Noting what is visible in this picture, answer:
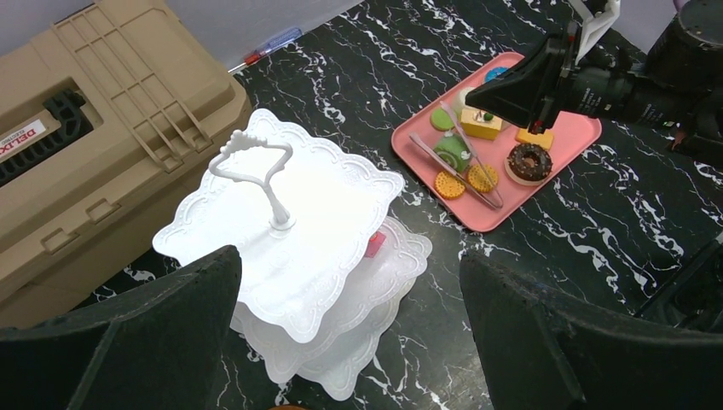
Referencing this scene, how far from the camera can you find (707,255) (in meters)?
0.538

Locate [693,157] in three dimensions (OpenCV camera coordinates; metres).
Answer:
(0.326, -0.049, 0.350)

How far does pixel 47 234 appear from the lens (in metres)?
0.361

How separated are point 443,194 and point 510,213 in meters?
0.104

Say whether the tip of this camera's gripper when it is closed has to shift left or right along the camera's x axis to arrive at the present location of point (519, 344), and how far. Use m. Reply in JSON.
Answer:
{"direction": "right", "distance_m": 0.046}

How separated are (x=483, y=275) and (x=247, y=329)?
1.006 feet

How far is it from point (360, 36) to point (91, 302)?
622 millimetres

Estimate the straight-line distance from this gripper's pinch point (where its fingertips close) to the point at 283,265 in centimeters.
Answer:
14.4

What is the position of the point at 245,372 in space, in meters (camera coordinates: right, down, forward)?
(-0.145, 0.218, 0.488)

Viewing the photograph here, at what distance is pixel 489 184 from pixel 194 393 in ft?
1.758

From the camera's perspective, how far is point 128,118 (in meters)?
0.373

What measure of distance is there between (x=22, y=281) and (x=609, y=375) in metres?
0.491

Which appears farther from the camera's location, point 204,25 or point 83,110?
point 204,25

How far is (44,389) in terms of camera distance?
57 millimetres

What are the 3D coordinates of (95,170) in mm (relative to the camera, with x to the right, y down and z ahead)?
(-257, -38, 360)

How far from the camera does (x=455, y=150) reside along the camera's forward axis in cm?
56.4

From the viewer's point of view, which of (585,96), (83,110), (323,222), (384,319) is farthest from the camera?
(384,319)

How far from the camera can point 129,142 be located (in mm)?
367

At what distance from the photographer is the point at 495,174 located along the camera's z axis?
0.579m

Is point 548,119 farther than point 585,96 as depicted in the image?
Yes

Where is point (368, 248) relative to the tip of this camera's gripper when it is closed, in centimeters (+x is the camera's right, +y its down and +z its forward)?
(1.7, 2.2, 22.6)

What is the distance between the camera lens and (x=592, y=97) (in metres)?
0.362

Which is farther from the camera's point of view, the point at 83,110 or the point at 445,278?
the point at 445,278

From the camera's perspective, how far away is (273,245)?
0.943 feet

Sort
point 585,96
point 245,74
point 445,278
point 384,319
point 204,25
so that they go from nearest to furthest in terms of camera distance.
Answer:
point 585,96
point 384,319
point 445,278
point 204,25
point 245,74

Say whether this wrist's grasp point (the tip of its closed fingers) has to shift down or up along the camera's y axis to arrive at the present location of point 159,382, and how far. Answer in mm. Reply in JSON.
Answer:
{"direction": "down", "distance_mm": 24}

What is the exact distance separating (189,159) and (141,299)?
0.354 meters
